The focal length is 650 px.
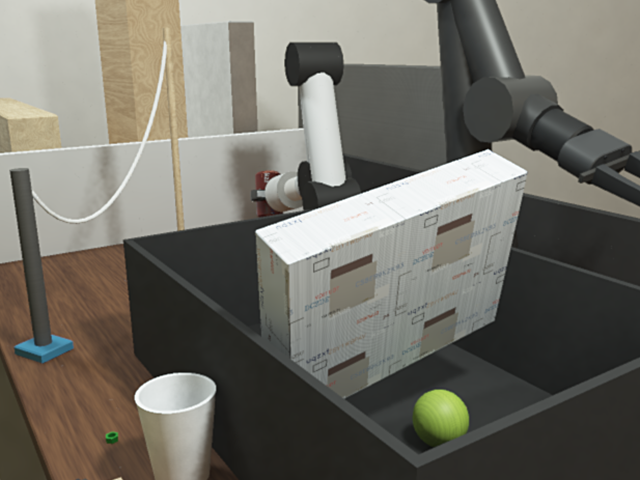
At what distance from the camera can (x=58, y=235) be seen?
4.547 ft

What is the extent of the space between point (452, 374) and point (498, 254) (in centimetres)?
21.0

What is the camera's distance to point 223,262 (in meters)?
0.962

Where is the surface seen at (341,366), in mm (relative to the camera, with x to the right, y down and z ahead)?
(22, 127, 659)

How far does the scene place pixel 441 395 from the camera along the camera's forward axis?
686mm

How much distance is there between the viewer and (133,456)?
0.698m

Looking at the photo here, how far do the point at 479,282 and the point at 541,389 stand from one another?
0.191 m

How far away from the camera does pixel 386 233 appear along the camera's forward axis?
1.943 ft

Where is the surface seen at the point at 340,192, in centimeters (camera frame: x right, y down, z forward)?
(3.6, -8.3, 112.9)

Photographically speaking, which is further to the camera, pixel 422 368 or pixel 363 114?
pixel 363 114

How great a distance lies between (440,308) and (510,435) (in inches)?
10.74

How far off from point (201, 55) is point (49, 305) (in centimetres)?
164.5

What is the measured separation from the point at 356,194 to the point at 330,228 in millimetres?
561

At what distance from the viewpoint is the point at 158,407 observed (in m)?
0.666

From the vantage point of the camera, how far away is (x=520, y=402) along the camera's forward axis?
2.574 feet

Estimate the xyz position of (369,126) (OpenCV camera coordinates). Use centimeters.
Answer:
(14.1, -32.0, 184.4)

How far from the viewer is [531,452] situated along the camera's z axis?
0.460 meters

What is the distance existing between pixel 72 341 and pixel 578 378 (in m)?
0.683

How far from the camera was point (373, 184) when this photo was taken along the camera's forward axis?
150.4 cm
